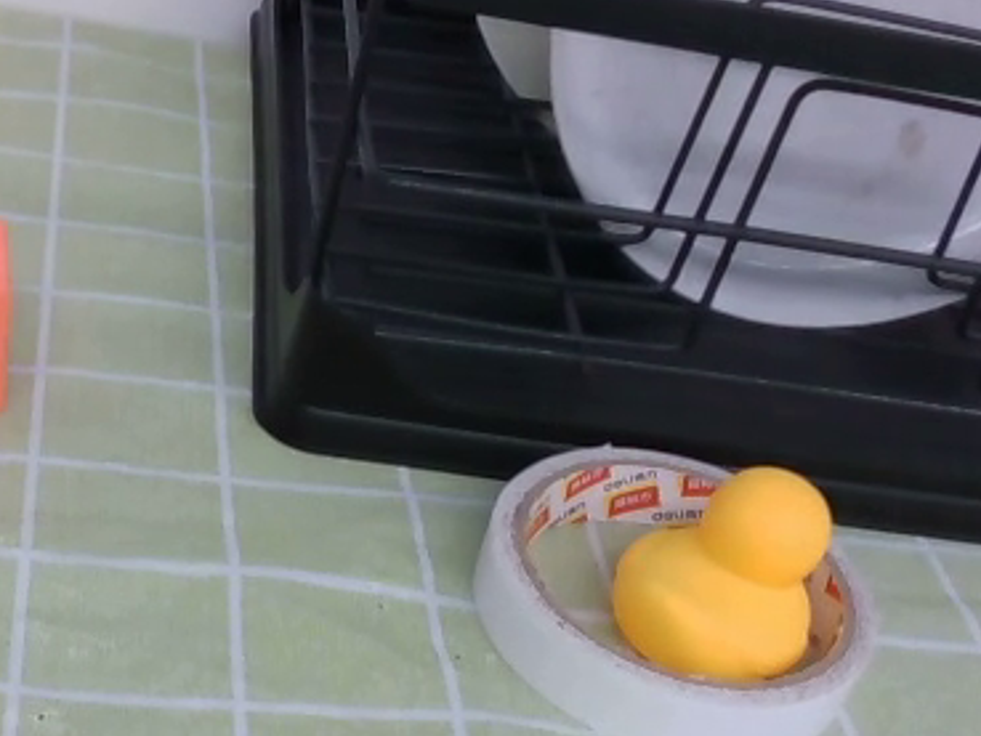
Would the right arm have the shorter reach to the yellow duck, if arms stood at the photo's left and right edges? -> Yes
The yellow duck should sit in the middle of the final image. Trimming is not allowed, only adding canvas: which side, left or right? -> Right
